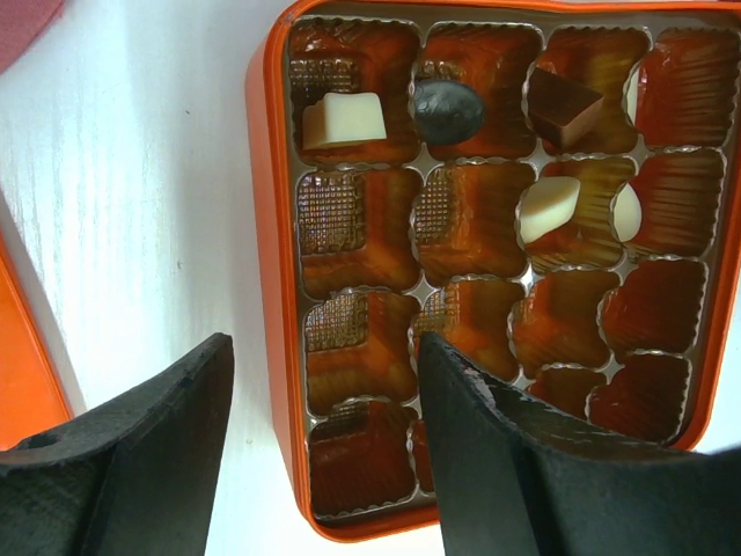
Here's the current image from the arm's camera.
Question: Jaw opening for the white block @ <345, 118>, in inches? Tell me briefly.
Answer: Roughly 0.6 inches.

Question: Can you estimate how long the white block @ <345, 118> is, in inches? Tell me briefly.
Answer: Looks like 1.0 inches.

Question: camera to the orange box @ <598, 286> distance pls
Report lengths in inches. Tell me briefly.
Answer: 8.0 inches, roughly.

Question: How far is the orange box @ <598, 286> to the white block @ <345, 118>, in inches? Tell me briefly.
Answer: Best guess: 5.0 inches.

